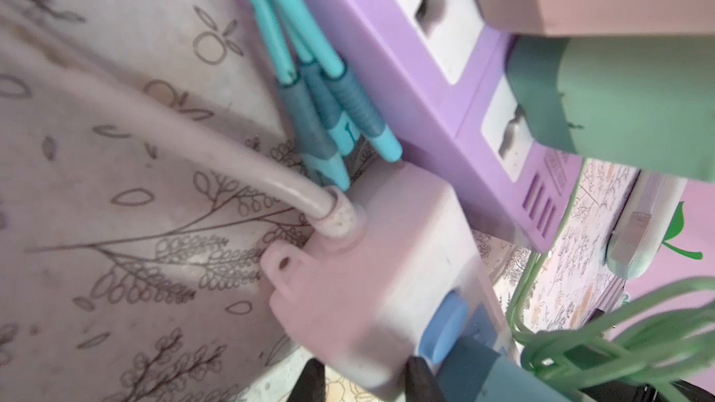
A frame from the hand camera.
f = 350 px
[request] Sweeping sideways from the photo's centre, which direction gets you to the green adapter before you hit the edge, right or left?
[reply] right
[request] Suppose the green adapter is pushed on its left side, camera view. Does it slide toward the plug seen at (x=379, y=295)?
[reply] no
